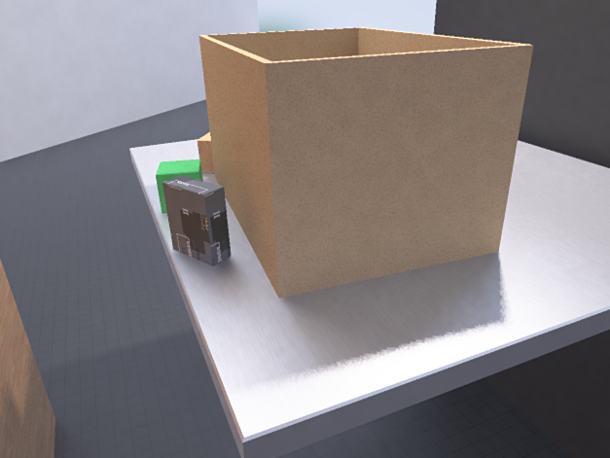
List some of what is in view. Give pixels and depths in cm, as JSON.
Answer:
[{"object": "box", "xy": [197, 219], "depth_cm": 51.7}]

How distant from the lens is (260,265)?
531 millimetres

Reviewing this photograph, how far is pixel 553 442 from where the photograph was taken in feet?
3.483

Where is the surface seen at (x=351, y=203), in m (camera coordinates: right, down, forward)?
(0.044, -0.024, 0.456)

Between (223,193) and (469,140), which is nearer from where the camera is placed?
(469,140)

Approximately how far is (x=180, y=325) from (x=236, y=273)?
1.044m

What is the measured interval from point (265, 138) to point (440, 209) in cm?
19.8

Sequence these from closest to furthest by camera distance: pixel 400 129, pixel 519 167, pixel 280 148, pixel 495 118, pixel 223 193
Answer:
pixel 280 148 → pixel 400 129 → pixel 495 118 → pixel 223 193 → pixel 519 167

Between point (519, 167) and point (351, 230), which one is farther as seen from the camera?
point (519, 167)

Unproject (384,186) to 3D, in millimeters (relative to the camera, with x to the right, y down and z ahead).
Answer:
(76, -41, 461)

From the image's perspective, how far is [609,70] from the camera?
0.789 meters

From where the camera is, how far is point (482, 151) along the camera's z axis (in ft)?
1.580

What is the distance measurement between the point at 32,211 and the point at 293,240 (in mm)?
2294

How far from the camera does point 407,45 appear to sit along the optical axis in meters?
0.642

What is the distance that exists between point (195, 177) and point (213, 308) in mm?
251

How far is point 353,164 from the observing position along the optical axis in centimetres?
44.0

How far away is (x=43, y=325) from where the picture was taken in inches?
59.09

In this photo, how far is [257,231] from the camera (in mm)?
523
